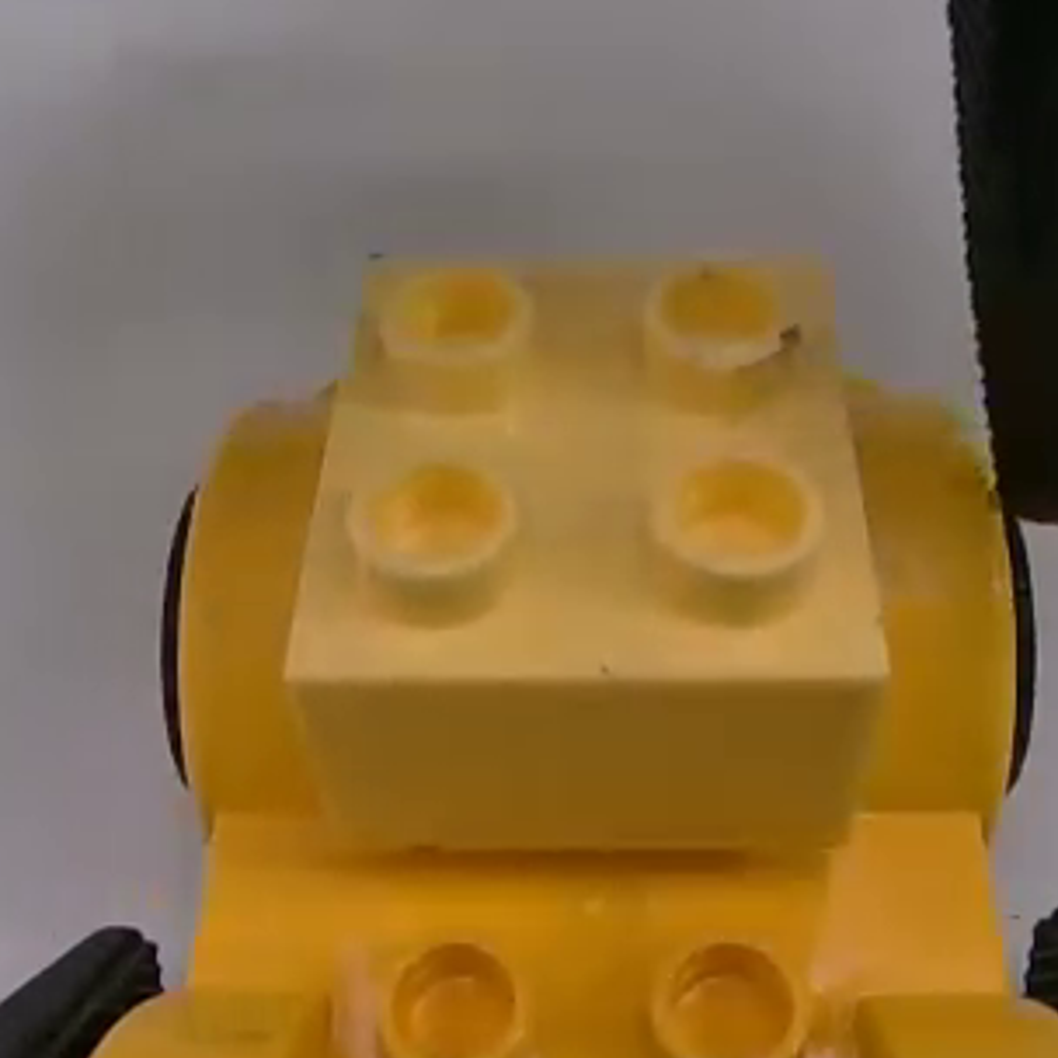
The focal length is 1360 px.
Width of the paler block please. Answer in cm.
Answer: 3
